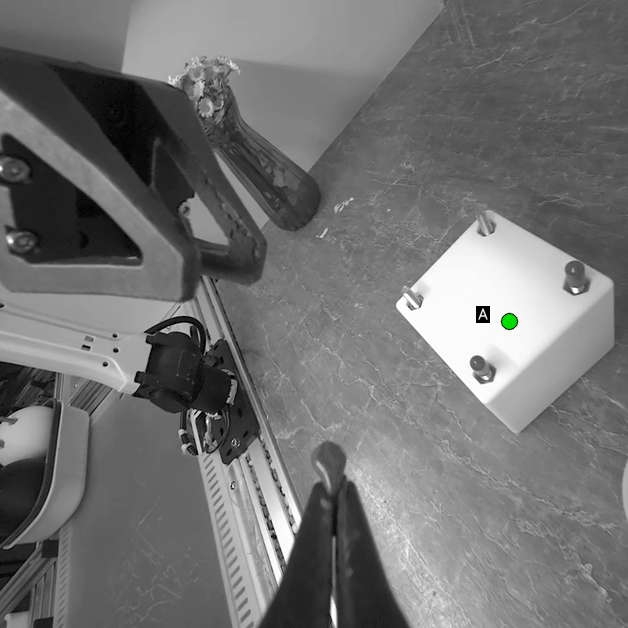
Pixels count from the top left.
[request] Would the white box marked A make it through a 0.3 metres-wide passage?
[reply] Yes
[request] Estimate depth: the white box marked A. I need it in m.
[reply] 0.245 metres
